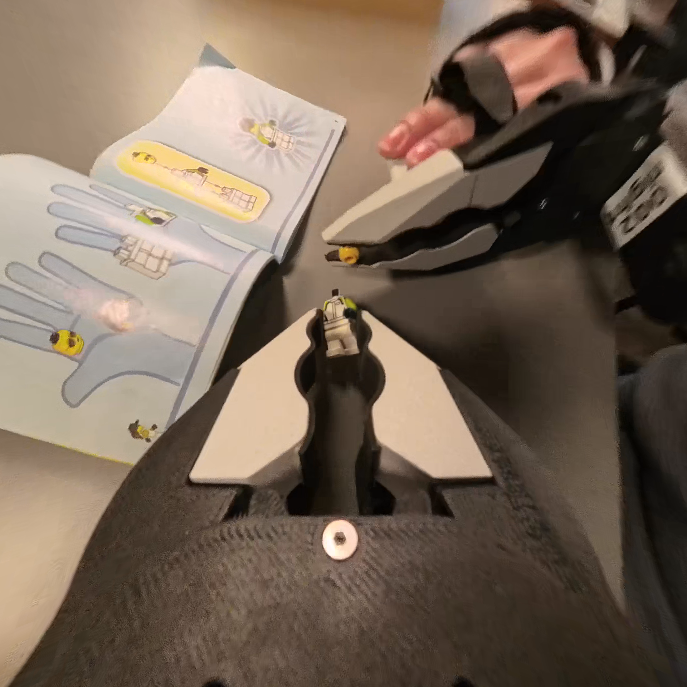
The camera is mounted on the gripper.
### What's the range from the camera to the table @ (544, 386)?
182 millimeters

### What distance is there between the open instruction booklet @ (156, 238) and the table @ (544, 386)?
223 millimeters

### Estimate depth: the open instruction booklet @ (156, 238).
113 millimeters

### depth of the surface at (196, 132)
178 millimeters

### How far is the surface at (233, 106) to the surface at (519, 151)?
181 millimeters

